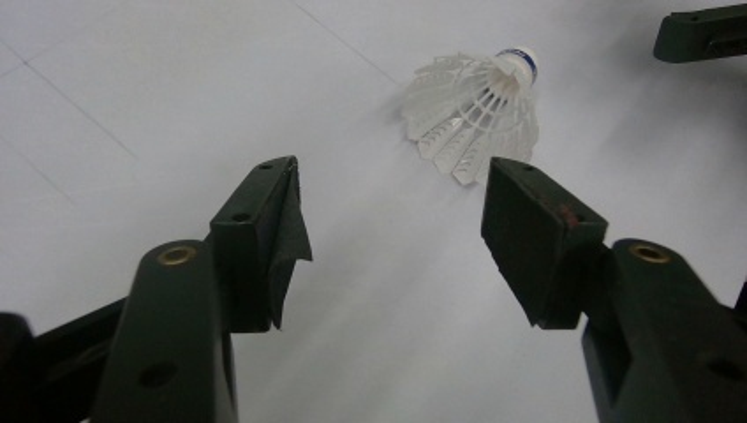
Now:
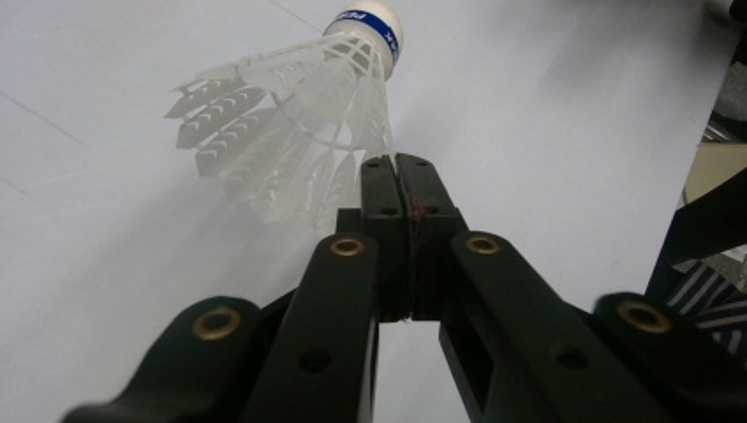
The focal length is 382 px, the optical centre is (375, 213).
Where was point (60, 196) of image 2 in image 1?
[104, 206]
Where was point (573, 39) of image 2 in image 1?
[636, 109]
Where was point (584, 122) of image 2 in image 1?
[644, 195]
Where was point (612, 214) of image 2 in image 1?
hidden
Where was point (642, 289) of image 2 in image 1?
hidden
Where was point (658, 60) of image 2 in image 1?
[722, 140]
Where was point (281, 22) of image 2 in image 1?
[347, 57]
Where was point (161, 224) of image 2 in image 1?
hidden
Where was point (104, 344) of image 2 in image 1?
hidden
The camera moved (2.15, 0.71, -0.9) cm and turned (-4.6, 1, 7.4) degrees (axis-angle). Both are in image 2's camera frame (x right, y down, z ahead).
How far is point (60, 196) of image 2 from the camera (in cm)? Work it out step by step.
Same point in image 1: (104, 206)
Lens distortion: small
Without the rotation = (104, 206) rotated by (4.6, -1, -7.4) degrees = (93, 211)
Parallax in x = 93 − 60 = 33 px
Pixels from centre = 93 − 375 = -282 px
Depth = (focal length × move right − pixels from centre × move ahead) / parallax = (382 × 2.15 − (-282) × (-0.9)) / 33 = (821.3 − 253.8) / 33 = 567.5 / 33 = 17.2 cm
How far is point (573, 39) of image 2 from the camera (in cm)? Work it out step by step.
Same point in image 1: (636, 109)
Lens distortion: small
Without the rotation = (636, 109) rotated by (4.6, -1, -7.4) degrees = (616, 43)
Parallax in x = 616 − 573 = 43 px
Pixels from centre = 616 − 375 = 241 px
Depth = (focal length × move right − pixels from centre × move ahead) / parallax = (382 × 2.15 − 241 × (-0.9)) / 43 = (821.3 − (-216.9)) / 43 = 1038.2 / 43 = 24.1 cm
